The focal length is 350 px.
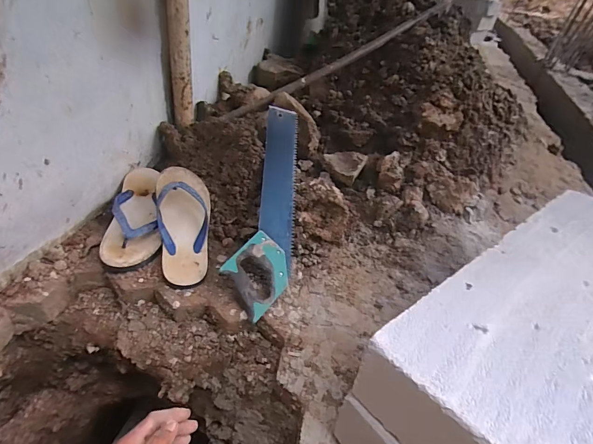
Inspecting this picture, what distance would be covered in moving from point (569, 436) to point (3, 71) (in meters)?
0.743

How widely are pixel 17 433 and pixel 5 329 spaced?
26.4cm

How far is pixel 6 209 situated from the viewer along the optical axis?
506 mm

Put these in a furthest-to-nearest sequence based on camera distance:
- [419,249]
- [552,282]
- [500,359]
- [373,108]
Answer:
[373,108] → [419,249] → [552,282] → [500,359]

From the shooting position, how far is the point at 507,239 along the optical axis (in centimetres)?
55.1

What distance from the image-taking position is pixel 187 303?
0.605m

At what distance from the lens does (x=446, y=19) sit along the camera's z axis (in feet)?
4.043

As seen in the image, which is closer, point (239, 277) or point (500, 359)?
point (500, 359)

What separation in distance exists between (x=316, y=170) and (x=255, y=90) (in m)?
0.292

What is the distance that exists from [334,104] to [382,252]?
1.713 ft

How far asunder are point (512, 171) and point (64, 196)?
1215 millimetres

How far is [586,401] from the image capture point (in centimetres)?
33.6

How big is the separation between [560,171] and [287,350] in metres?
1.212

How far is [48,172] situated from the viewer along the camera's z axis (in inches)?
22.02

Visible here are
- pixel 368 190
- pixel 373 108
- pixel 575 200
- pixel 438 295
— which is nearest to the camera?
pixel 438 295

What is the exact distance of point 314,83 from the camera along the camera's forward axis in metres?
1.119

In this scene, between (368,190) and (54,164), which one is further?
(368,190)

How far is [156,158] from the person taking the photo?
2.751 feet

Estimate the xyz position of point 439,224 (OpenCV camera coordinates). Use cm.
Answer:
(33.2, 0.5, 85.6)

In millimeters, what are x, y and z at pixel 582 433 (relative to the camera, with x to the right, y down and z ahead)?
(235, 176, 311)

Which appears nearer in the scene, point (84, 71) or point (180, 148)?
point (84, 71)

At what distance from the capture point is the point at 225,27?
1002 mm

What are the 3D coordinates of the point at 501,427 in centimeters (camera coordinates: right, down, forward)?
(16.8, 17.1, 30.6)
